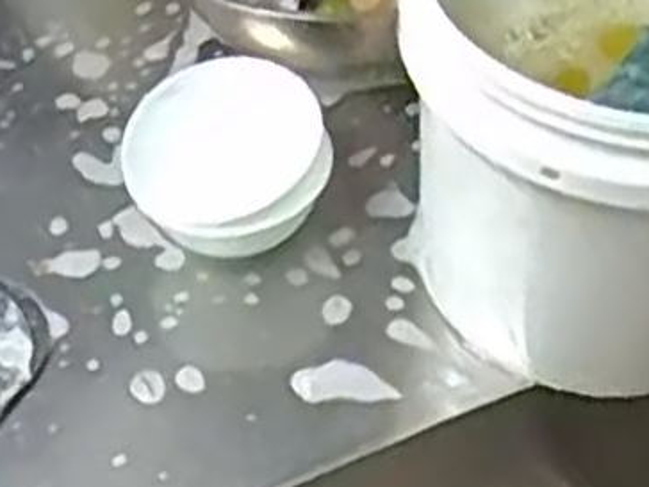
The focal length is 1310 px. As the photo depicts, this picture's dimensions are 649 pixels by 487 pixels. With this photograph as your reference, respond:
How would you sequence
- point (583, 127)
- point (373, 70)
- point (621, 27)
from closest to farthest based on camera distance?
1. point (583, 127)
2. point (621, 27)
3. point (373, 70)

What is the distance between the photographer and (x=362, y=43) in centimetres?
79.4

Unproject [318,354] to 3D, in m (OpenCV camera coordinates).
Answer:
(-0.003, 0.058, 0.696)

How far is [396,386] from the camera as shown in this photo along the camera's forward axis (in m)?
0.68

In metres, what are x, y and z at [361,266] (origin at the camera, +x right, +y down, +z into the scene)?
(0.020, 0.013, 0.725)

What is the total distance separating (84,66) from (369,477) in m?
0.36

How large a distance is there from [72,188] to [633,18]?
341 mm

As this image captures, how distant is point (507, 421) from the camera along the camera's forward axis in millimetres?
689

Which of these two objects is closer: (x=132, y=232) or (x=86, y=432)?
(x=86, y=432)

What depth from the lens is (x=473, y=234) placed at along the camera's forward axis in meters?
0.64

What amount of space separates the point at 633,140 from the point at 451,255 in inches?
6.61

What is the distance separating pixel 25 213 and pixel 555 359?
32.3cm

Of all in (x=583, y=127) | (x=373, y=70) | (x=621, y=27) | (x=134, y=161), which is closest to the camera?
(x=583, y=127)

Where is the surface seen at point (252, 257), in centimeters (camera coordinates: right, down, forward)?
(-4.0, 0.8, 72.4)

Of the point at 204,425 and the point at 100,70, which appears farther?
the point at 100,70

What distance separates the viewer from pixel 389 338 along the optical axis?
703 millimetres

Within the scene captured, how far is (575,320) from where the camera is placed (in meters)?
0.63

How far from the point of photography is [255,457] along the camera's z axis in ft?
2.13

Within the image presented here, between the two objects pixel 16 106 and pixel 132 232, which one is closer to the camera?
pixel 132 232

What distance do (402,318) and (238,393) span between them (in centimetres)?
9.8

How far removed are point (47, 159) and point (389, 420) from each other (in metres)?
0.29

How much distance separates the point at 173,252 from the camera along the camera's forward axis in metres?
0.74

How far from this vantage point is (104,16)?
0.89 m
